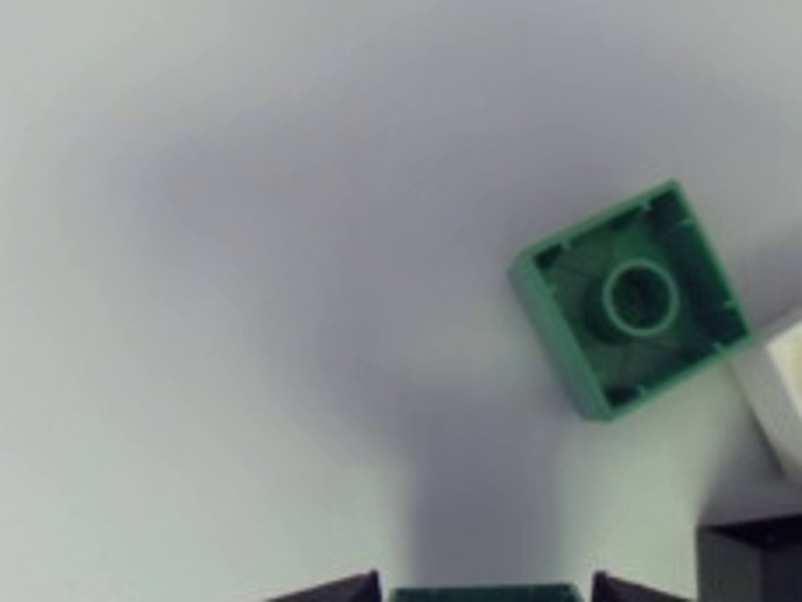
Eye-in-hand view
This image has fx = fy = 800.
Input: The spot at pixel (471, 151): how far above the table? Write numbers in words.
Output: Zero centimetres.
